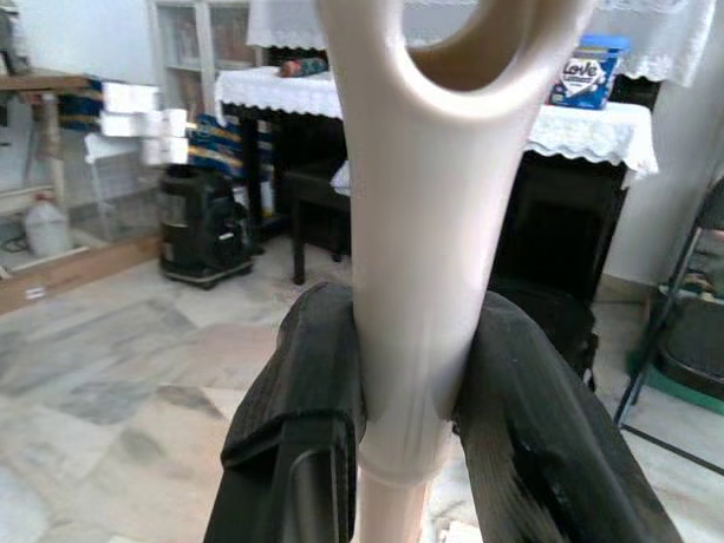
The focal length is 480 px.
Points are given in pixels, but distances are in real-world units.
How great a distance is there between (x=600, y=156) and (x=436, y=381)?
130.5cm

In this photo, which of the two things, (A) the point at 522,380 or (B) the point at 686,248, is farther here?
(B) the point at 686,248

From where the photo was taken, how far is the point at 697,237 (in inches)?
41.08

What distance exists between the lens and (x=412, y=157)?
0.059 metres

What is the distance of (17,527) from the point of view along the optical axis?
94.6cm

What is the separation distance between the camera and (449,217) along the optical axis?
0.062 meters

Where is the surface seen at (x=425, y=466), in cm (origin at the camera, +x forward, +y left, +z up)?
(9.9, -1.3, -4.1)

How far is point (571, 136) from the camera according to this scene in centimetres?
122.3

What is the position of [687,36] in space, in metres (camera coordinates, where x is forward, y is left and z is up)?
(1.218, -0.838, 0.606)

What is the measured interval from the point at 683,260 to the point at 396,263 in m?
1.210

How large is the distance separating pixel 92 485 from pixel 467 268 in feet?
3.996

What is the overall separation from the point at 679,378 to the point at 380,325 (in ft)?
3.304

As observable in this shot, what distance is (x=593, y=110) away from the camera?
1245mm

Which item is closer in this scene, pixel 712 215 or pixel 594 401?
pixel 594 401

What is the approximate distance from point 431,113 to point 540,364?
1.51 inches

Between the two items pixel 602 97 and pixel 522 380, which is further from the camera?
pixel 602 97

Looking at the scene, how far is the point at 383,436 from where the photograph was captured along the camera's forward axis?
0.090 meters

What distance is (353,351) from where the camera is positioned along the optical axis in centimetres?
7.6

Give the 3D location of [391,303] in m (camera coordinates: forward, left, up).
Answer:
(0.072, -0.004, -0.005)

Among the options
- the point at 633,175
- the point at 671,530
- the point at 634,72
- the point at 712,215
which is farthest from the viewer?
the point at 634,72

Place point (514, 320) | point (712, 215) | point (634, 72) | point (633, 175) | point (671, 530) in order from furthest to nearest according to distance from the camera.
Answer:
1. point (634, 72)
2. point (633, 175)
3. point (712, 215)
4. point (514, 320)
5. point (671, 530)

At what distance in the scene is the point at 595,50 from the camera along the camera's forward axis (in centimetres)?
118.7
